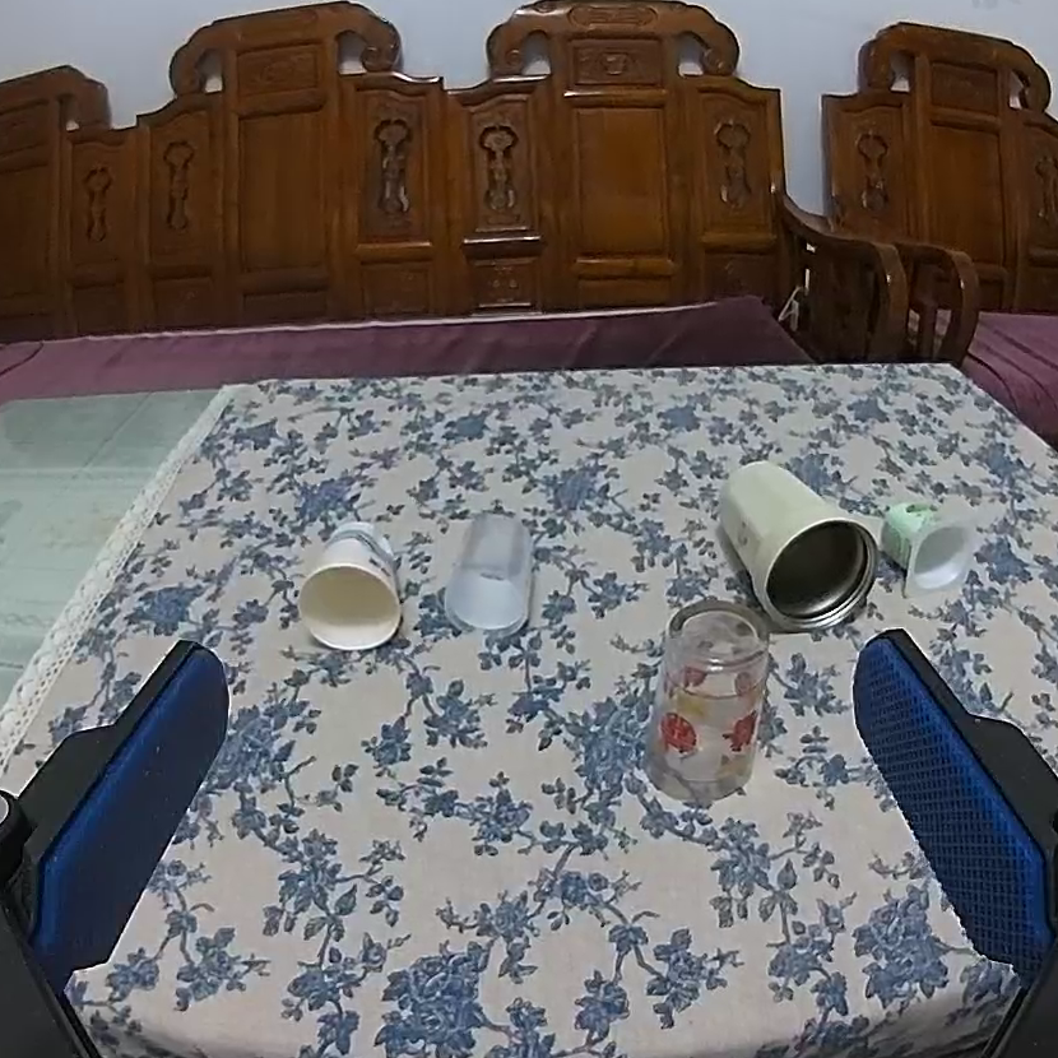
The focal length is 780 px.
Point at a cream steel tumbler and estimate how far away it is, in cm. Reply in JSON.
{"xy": [797, 542], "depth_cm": 54.2}
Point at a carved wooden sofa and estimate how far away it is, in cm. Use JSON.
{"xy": [355, 221], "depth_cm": 157.2}
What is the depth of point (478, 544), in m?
0.563
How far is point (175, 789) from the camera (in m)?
0.090
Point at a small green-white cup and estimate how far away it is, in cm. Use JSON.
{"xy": [928, 542], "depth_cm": 55.1}
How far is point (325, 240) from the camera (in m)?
1.580
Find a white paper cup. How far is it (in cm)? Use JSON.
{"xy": [355, 586], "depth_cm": 51.7}
